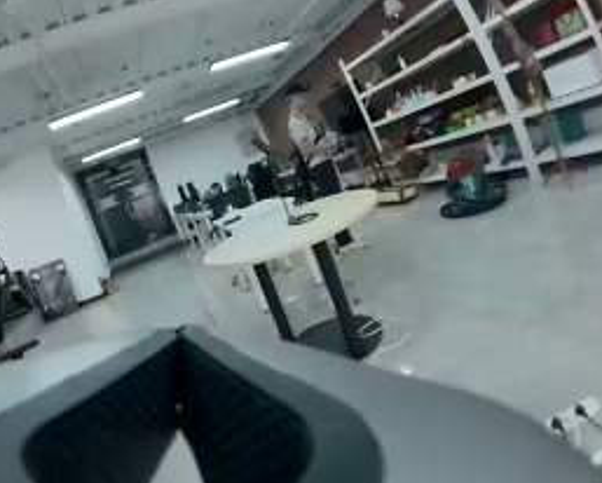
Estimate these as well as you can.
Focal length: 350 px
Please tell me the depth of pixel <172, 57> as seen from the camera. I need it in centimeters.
392.2 centimeters.
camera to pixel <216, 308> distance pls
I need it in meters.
3.355 meters.
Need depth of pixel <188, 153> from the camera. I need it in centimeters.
522.0 centimeters.
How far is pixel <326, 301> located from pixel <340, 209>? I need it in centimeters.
106.8 centimeters.
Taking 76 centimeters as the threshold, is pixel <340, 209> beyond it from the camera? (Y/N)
Y.
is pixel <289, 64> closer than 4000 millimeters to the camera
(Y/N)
N.
